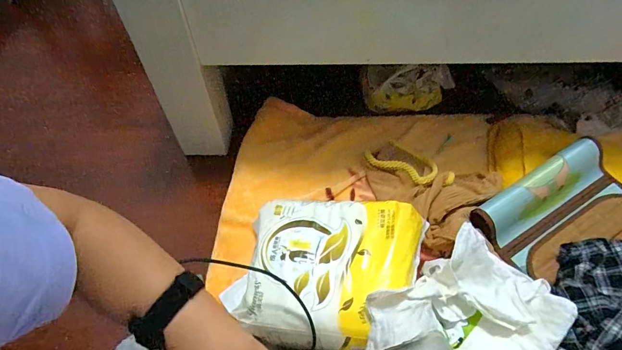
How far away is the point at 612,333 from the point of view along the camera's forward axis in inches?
21.19

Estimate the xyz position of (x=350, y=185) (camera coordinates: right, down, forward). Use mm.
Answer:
(91, 25, 835)

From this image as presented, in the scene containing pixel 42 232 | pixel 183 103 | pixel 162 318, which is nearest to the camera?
pixel 42 232

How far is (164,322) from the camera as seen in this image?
0.311m

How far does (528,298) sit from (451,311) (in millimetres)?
125

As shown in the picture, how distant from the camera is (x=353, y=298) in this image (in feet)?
1.729

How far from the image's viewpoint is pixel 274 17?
2.241ft

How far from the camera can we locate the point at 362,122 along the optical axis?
949 millimetres

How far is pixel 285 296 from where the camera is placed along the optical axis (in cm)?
54.8

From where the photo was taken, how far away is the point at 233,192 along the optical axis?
833 mm

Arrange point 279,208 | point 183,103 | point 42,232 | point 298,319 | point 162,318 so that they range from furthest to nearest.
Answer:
point 183,103 → point 279,208 → point 298,319 → point 162,318 → point 42,232

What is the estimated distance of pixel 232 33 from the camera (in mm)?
722

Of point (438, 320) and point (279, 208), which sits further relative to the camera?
point (279, 208)

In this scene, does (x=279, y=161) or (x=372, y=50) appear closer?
(x=372, y=50)

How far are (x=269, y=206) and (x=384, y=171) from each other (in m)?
0.293

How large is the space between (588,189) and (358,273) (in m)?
0.568

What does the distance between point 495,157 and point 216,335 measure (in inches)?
30.28

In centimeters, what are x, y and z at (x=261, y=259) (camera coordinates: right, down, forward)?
(-8.1, 13.9, 59.4)

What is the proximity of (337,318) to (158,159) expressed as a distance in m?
0.651

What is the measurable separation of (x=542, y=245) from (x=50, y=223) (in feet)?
2.584

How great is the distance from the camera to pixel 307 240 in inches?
23.51

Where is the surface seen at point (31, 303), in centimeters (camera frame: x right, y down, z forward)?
(-17.6, 8.1, 23.0)

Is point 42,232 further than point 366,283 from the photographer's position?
No
